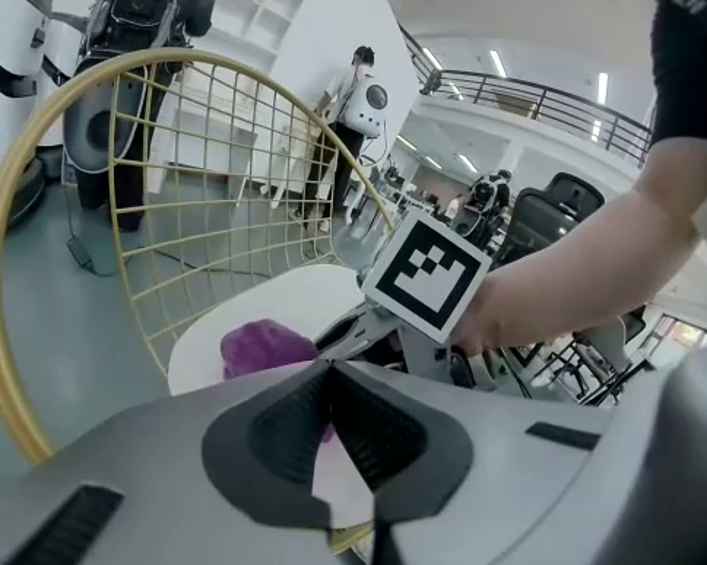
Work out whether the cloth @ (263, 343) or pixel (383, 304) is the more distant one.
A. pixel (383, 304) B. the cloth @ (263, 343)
B. the cloth @ (263, 343)
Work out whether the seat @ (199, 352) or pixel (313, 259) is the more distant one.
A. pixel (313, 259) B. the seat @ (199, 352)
A. pixel (313, 259)
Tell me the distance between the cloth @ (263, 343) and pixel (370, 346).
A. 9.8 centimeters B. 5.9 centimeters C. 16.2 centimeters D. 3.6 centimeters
A. 9.8 centimeters
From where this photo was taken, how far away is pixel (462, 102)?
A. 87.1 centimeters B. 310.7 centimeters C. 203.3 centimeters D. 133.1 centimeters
B. 310.7 centimeters
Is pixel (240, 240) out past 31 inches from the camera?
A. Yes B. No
A. Yes
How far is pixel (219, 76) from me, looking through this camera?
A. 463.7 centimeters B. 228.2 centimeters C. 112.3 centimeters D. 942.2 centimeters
C. 112.3 centimeters
